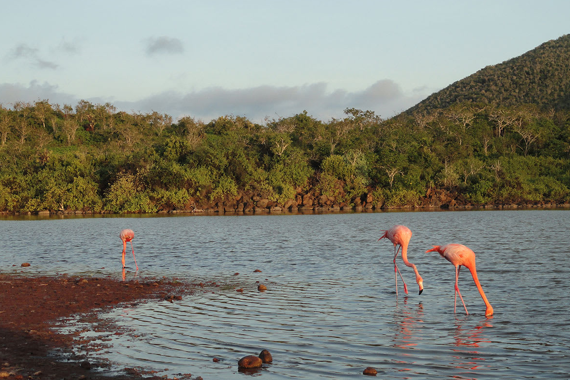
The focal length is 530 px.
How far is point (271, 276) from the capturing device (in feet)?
53.2

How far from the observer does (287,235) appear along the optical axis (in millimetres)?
32115

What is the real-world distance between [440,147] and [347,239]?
54551 millimetres

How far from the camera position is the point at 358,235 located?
31362 millimetres

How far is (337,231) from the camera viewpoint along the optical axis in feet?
114

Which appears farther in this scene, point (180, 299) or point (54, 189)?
point (54, 189)

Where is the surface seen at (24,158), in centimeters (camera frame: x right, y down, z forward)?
(-3686, -450, 7574)

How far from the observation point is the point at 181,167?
6884 centimetres

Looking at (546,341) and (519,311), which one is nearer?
(546,341)

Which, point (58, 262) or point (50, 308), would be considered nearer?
point (50, 308)

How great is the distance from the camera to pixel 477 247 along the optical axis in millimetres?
24030

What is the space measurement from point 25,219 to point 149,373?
50900mm

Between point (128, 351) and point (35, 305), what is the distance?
4.36 meters

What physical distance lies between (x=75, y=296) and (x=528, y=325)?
982cm

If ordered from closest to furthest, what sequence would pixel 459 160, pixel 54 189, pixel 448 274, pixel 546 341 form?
pixel 546 341, pixel 448 274, pixel 54 189, pixel 459 160

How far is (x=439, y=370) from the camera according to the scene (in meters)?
7.35

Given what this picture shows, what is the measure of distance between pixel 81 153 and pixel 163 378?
235ft

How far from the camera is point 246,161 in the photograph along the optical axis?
235 ft

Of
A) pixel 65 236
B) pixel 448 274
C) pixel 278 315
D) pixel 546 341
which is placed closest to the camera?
pixel 546 341

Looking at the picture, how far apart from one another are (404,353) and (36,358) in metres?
5.37

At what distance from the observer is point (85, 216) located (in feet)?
197

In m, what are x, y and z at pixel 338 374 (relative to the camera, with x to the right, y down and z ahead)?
(0.72, 2.48, 7.19)

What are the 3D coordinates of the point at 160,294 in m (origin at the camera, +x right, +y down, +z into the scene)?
(-3.06, 2.57, 13.14)
